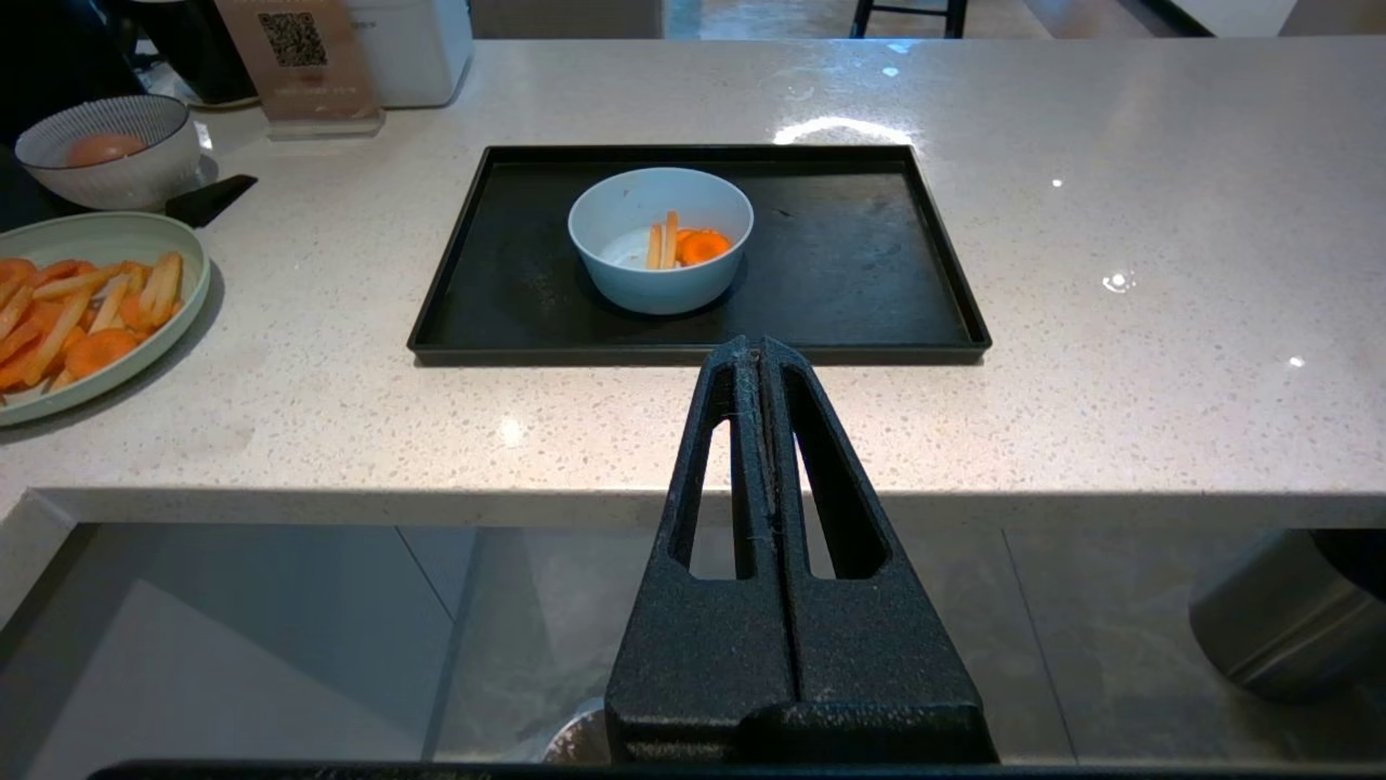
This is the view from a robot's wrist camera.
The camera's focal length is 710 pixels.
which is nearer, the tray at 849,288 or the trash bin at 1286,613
tray
